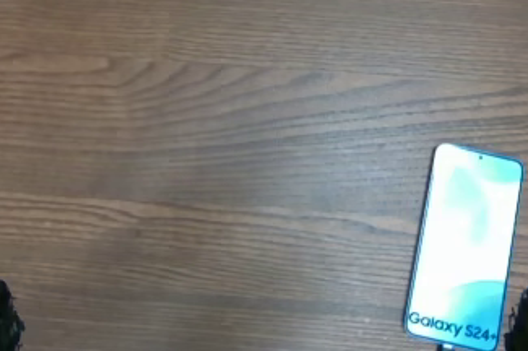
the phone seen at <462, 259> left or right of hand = right
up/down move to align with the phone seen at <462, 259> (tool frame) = 21.5 centimetres down
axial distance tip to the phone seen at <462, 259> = 26.7 centimetres
